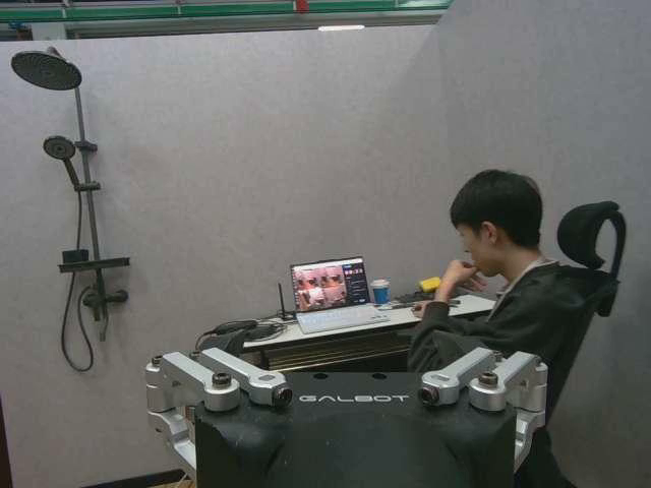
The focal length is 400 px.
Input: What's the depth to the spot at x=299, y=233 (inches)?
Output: Approximately 79.3 in.
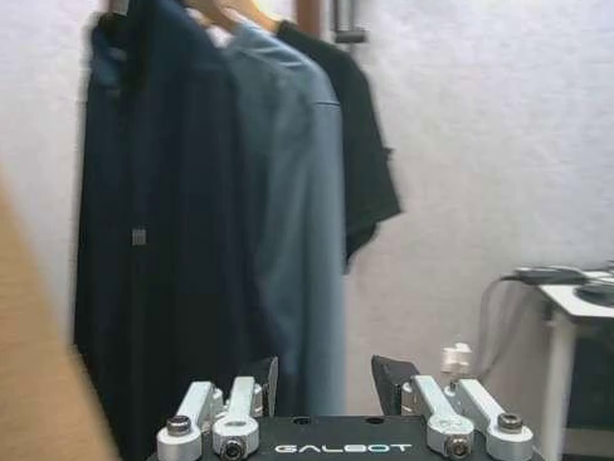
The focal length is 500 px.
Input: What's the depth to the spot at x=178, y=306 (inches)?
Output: Approximately 14.8 in.
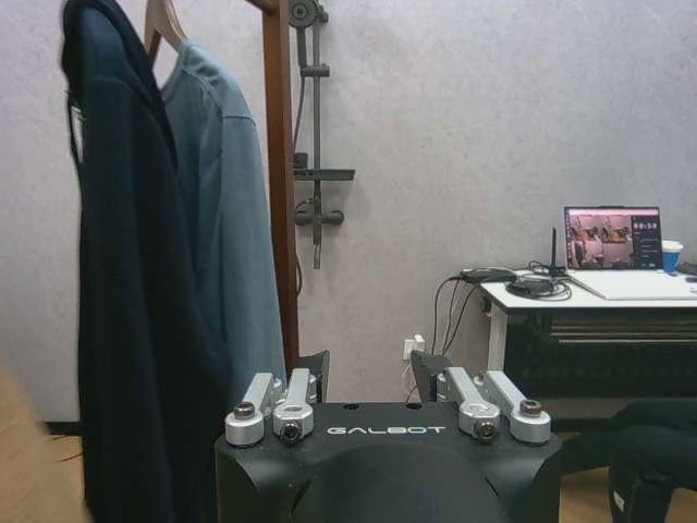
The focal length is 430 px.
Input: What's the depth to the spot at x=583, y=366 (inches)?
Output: Approximately 62.7 in.
